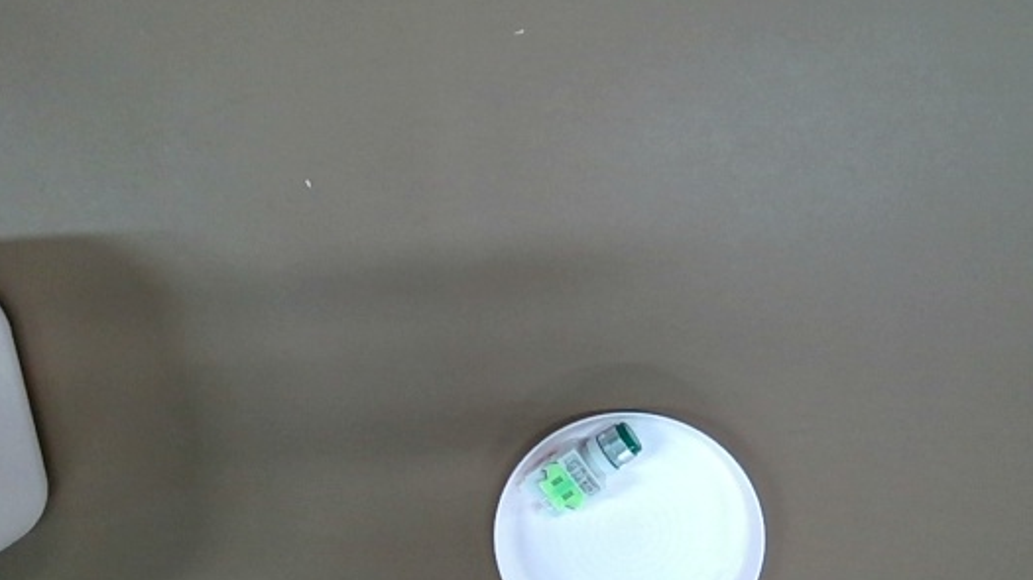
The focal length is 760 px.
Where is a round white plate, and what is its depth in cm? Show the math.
Location: (636, 575)
Edges: (494, 537), (764, 537)
Apparent size = 764 - 494 = 270 px
Real size ≈ 18.5 cm
Depth = focal length · real size / apparent size = 760 · 18.5 / 270 = 52.1 cm
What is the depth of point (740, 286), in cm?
49.6
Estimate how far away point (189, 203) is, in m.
0.501
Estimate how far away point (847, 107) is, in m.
0.470
